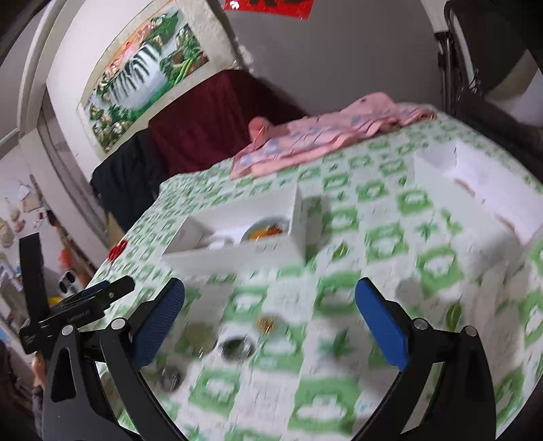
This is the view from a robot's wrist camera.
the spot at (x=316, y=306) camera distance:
0.163 m
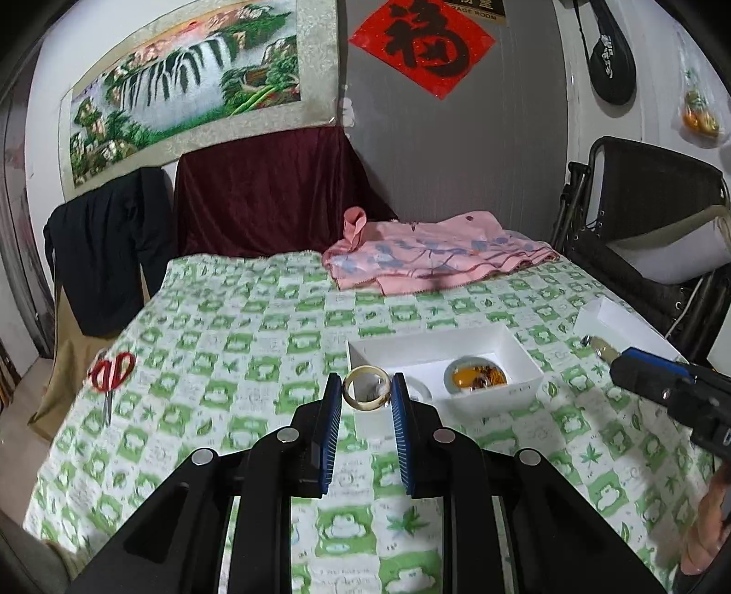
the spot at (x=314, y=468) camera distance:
0.068 m
